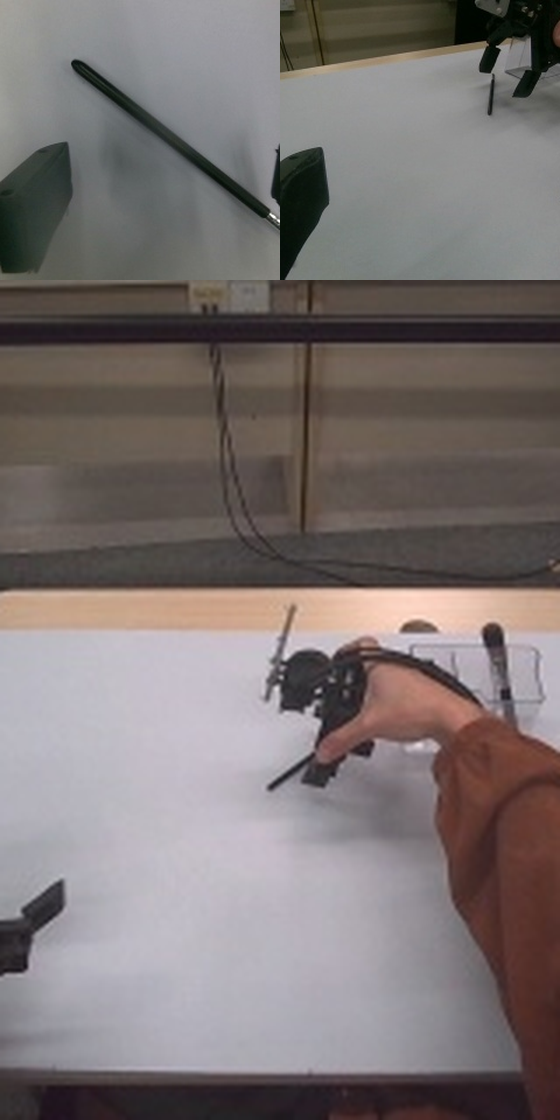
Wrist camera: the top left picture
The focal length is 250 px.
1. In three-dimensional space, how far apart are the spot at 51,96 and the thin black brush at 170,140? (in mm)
58 millimetres.
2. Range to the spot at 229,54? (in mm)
115 millimetres.
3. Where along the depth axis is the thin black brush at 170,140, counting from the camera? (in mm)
119 millimetres.
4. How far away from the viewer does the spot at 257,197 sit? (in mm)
124 millimetres.
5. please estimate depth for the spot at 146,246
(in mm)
127 millimetres.
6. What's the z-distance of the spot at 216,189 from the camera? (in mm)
124 millimetres.
